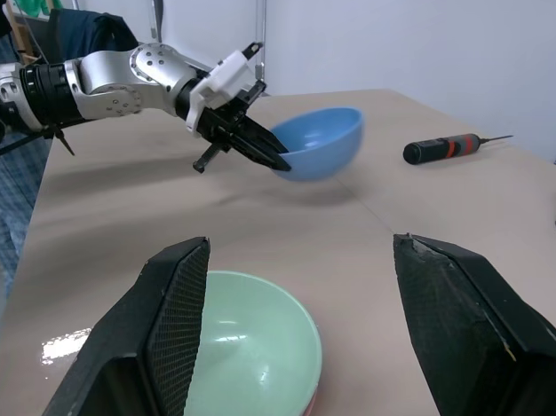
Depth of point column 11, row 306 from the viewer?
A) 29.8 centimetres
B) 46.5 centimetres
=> A
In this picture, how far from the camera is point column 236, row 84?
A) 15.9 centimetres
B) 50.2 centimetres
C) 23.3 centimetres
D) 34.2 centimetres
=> D
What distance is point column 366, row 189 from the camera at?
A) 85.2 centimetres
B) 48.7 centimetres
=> B
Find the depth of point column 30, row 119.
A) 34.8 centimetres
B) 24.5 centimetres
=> A
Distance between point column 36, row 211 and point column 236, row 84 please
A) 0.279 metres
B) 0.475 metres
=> A
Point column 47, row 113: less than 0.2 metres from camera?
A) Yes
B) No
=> B
